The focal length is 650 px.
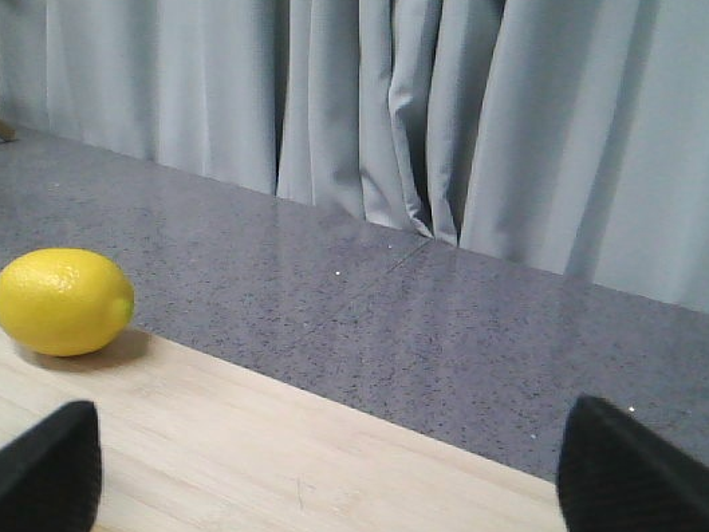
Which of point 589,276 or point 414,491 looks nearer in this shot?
point 414,491

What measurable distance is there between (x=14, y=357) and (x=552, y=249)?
48.0cm

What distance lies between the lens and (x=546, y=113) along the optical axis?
23.81 inches

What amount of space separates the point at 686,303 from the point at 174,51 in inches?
24.65

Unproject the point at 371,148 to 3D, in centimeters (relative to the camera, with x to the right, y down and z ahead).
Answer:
(1.8, -12.3, 68.2)

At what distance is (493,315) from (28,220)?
1.484 feet

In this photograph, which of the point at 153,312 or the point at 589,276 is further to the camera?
the point at 589,276

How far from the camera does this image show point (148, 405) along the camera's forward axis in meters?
0.371

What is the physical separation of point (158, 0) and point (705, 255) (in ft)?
2.152

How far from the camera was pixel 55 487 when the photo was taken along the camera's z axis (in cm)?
8.5

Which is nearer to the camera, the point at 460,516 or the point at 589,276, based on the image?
the point at 460,516

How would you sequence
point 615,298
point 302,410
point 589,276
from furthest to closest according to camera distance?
point 589,276 > point 615,298 > point 302,410

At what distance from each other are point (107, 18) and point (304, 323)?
1.702 feet

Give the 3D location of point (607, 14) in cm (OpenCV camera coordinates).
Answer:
(21.6, -21.5, 56.9)

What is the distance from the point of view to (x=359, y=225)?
0.704 m

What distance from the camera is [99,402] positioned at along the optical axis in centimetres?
36.9

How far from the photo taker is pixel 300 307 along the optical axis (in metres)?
0.527

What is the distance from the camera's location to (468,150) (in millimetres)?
640

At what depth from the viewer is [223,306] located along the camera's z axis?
0.518 m

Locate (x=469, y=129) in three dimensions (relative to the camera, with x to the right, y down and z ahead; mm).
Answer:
(110, -131, 631)

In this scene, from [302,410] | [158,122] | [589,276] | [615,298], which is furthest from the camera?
[158,122]

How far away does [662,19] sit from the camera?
557 mm

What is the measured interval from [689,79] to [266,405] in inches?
17.36
